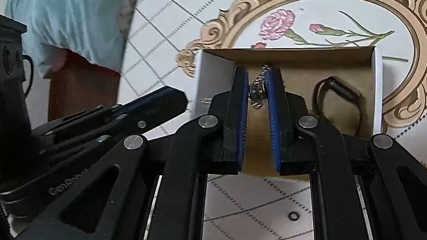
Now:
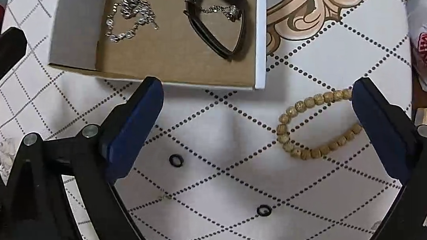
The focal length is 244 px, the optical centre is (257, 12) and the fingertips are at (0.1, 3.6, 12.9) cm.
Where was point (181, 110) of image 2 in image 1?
[304, 182]
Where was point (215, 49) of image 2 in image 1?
[343, 146]
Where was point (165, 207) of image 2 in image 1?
out of view
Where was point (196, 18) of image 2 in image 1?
[321, 115]
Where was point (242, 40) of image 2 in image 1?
[359, 127]
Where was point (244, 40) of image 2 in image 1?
[360, 127]
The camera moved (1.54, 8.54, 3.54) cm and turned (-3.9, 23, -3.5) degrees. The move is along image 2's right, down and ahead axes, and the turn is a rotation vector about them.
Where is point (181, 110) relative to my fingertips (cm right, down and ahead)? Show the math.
In image 1: (304, 182)
Lens distortion: too large to triangulate
Estimated depth ≈ 19.8 cm
Right of the camera ≈ -6.7 cm
Down from the camera ≈ 8.8 cm
Offset = (right, down, depth) - fingertips = (-6.7, 8.8, 19.8) - (0.1, 3.6, 12.9) = (-6.8, 5.2, 6.9) cm
Would the fingertips close on that exact spot? no
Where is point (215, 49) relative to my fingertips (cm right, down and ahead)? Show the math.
In image 1: (343, 146)
Lens distortion: too large to triangulate
Estimated depth ≈ 20.4 cm
Right of the camera = (x - centre x) × depth / focal length = (215 - 257) × 20.4 / 244 = -3.5 cm
Down from the camera = (y - centre y) × depth / focal length = (49 - 12) × 20.4 / 244 = 3.1 cm
Offset = (right, down, depth) - fingertips = (-3.5, 3.1, 20.4) - (0.1, 3.6, 12.9) = (-3.6, -0.5, 7.5) cm
Would the fingertips close on that exact spot? no
